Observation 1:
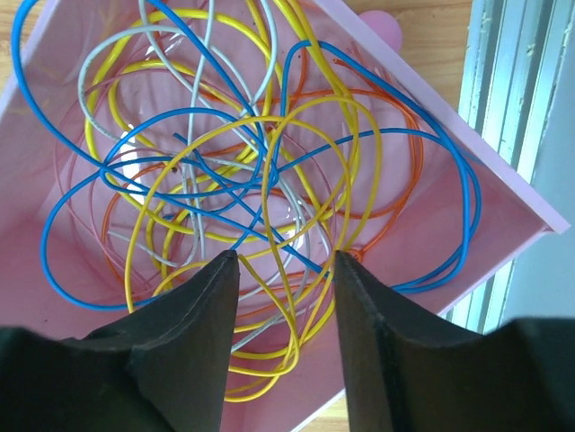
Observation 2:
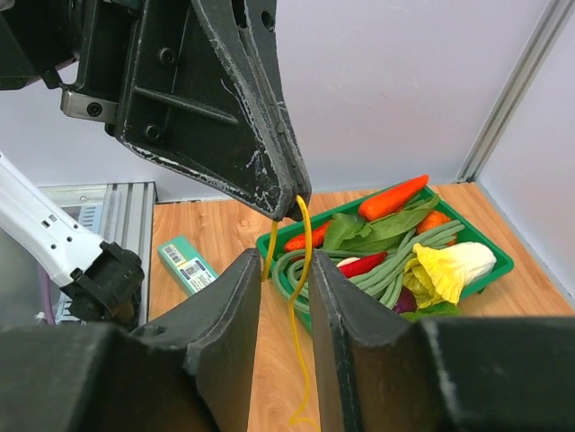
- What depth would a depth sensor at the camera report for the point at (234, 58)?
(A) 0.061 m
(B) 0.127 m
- B
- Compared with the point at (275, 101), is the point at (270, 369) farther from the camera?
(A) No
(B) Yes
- B
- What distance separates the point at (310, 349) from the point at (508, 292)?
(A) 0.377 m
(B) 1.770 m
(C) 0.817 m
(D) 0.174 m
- A
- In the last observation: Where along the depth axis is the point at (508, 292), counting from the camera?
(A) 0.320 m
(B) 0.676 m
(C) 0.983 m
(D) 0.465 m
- B
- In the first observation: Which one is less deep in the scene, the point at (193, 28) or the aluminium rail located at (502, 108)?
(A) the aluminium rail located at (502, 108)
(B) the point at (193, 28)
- B
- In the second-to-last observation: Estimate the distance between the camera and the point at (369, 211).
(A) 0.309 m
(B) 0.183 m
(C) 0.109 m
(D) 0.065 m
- B
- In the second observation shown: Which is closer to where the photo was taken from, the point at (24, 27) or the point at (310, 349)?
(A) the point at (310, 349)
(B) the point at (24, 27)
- B
